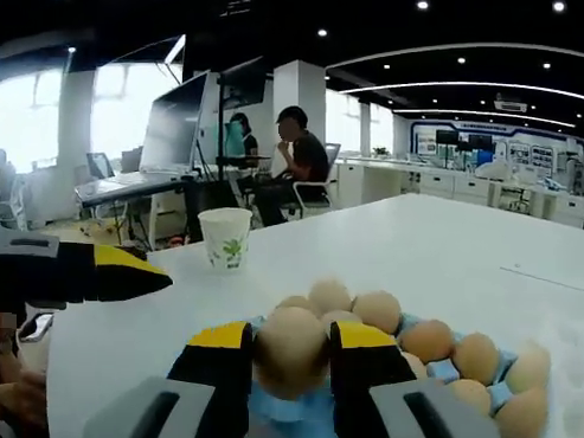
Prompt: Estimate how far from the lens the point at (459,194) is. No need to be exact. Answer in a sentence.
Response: It's roughly 210 centimeters from the lens.

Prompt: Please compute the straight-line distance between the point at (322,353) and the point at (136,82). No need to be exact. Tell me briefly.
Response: Around 480 centimeters.

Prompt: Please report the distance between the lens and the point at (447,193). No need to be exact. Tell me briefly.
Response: Depth: 220 centimeters.

